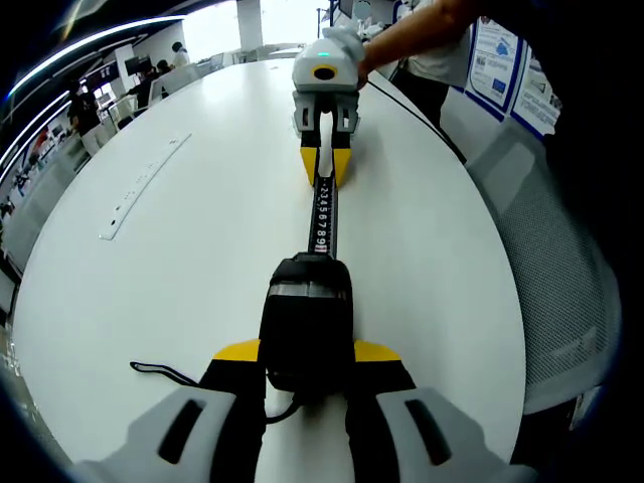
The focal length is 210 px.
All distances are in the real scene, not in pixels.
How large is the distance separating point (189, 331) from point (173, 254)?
0.09 meters

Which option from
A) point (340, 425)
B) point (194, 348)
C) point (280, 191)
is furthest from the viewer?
point (280, 191)

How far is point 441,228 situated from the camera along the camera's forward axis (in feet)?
0.75

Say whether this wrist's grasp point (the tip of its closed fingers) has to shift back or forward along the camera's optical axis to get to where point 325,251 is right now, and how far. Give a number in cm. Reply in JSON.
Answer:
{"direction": "forward", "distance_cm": 8.6}

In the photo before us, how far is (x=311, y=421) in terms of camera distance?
4.77 inches

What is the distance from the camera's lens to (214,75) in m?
0.96

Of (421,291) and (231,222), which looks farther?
(231,222)

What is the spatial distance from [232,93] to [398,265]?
764 millimetres

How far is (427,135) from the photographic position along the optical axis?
1.249ft

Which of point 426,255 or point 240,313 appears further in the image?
point 426,255

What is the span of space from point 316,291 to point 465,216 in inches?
10.47

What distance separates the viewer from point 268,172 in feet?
0.91

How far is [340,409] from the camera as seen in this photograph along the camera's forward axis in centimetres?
12.7

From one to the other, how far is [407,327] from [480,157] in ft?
1.18

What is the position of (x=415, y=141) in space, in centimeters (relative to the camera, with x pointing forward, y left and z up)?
(35.5, -20.0, 20.5)

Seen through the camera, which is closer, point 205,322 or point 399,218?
point 205,322

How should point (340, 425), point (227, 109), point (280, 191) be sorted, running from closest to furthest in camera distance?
point (340, 425) < point (280, 191) < point (227, 109)

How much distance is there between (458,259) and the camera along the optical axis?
205 mm

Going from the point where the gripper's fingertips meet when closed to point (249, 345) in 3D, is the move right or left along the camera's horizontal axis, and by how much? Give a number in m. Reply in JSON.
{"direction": "left", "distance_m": 0.037}

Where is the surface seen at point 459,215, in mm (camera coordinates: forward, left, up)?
(243, -200, 39)

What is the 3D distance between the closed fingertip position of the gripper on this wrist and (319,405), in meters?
0.07

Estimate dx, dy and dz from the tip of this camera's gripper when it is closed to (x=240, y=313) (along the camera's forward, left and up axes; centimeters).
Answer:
(5.5, 6.8, -0.2)

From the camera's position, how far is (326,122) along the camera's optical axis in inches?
14.96

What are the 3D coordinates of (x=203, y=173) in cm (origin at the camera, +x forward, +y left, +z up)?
(28.3, 17.1, 10.9)

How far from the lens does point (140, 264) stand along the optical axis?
0.19m

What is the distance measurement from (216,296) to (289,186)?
0.16 m

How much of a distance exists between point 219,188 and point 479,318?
0.35 meters
